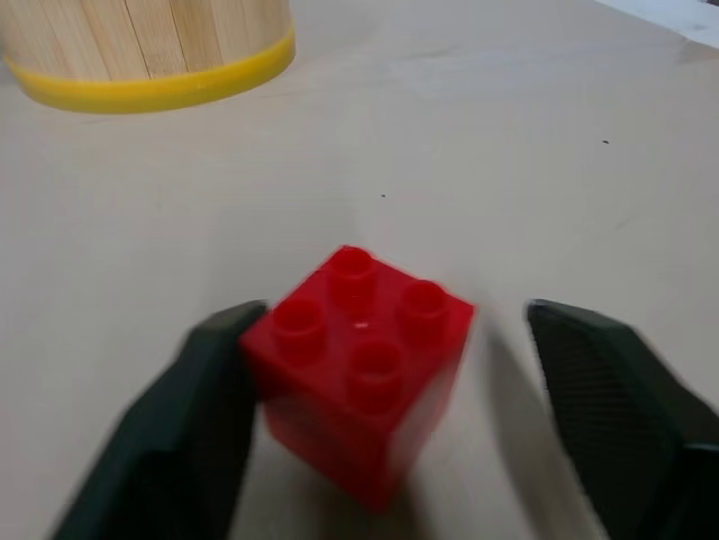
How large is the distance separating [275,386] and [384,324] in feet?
0.074

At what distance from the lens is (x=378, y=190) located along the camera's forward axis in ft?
0.554

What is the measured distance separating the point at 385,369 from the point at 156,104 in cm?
21.1

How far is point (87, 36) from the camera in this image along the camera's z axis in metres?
0.208

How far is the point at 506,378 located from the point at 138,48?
0.220 metres

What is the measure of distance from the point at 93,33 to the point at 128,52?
0.016 meters

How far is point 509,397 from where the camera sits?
0.340ft

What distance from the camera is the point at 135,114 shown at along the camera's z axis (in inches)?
8.96

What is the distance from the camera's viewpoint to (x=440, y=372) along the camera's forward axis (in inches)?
3.08

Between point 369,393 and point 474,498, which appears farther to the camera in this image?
point 474,498

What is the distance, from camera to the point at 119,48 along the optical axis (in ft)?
0.693

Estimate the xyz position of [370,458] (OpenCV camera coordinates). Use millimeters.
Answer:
(3, 31, 73)

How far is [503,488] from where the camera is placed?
9.0cm

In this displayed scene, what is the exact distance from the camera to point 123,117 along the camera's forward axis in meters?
0.226

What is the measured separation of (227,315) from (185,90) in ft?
0.588

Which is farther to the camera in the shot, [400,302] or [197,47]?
[197,47]

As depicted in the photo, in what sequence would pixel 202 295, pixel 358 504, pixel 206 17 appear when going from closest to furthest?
pixel 358 504
pixel 202 295
pixel 206 17

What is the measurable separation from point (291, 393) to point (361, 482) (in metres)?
0.022

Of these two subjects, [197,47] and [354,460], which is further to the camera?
[197,47]

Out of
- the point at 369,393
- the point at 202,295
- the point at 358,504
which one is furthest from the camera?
the point at 202,295

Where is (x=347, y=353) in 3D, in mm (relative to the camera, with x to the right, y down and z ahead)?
(-1, 14, 75)

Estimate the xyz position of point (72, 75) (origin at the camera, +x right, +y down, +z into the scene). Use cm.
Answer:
(-14.1, -9.7, 22.0)

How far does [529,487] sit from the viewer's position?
0.294ft
